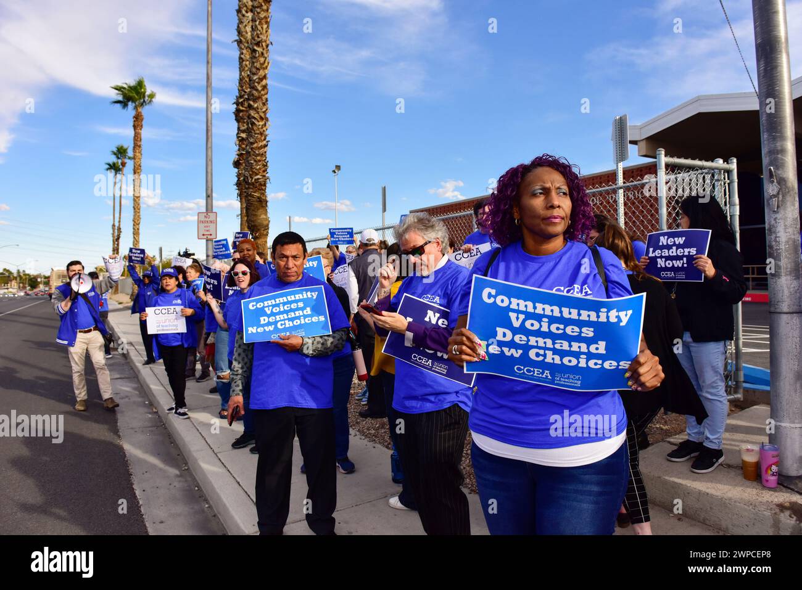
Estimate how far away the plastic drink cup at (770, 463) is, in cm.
327.7
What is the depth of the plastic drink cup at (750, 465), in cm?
340.0
